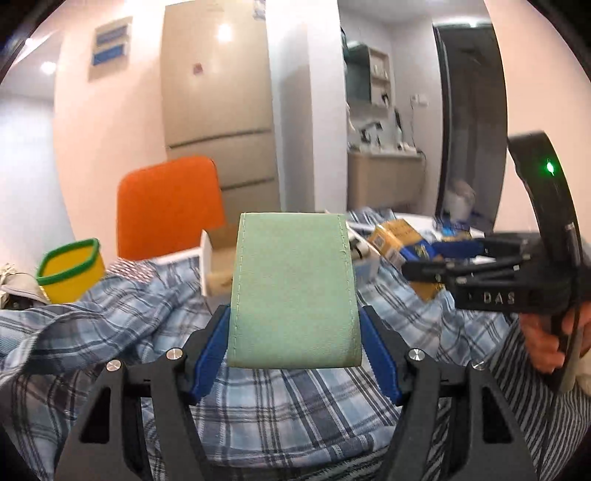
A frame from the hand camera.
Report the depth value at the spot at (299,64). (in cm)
103.7 cm, roughly.
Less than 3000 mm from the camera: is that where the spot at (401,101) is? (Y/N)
Y
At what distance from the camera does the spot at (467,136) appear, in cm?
Roughly 213.0 cm.
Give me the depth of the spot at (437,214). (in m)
Its depth is about 1.826 m.
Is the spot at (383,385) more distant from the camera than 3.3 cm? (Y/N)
Y
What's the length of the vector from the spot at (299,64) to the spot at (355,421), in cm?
Around 154.6 cm.
